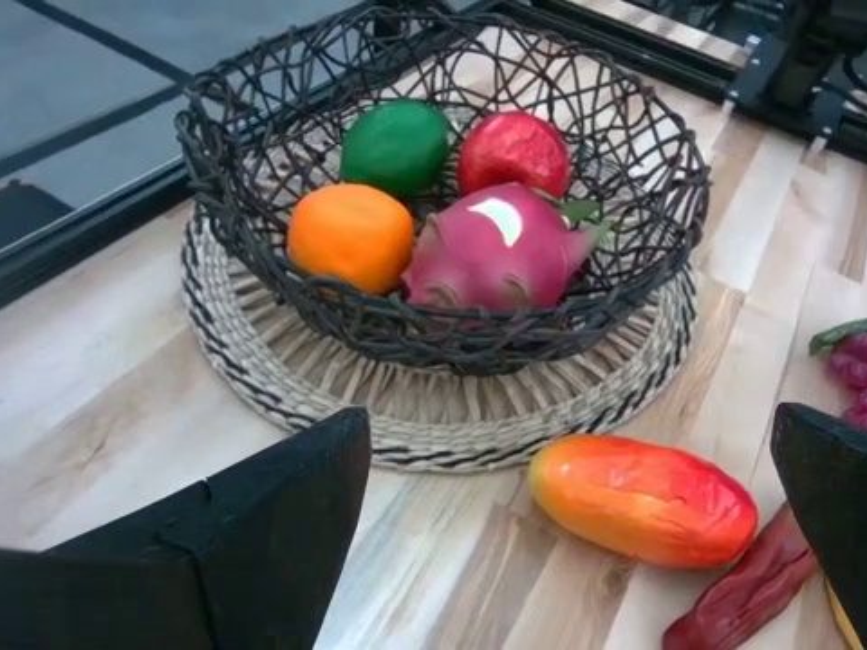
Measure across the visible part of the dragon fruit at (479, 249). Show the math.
True size ≈ 8.5 cm
Edge pixels: (427, 224), (563, 291)
Size in pixels = √((563 − 427)² + (291 − 224)²) = 152 px
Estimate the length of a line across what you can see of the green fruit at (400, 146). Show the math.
True size ≈ 7.3 cm
Edge pixels: (349, 131), (445, 160)
Size in pixels = √((445 − 349)² + (160 − 131)²) = 100 px
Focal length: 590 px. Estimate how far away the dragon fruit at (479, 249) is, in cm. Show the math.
Distance = focal length × true size ÷ size in pixels = 590 × 8.5 ÷ 152 = 33.0 cm
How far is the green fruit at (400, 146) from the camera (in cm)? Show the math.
Distance = focal length × true size ÷ size in pixels = 590 × 7.3 ÷ 100 = 43.1 cm
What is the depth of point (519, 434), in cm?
35.0
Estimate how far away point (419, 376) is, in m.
0.37
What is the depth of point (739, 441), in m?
0.38
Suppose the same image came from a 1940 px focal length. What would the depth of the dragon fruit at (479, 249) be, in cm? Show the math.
Distance = focal length × true size ÷ size in pixels = 1940 × 8.5 ÷ 152 = 108.5 cm
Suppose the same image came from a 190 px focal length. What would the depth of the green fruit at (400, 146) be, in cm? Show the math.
Distance = focal length × true size ÷ size in pixels = 190 × 7.3 ÷ 100 = 13.9 cm
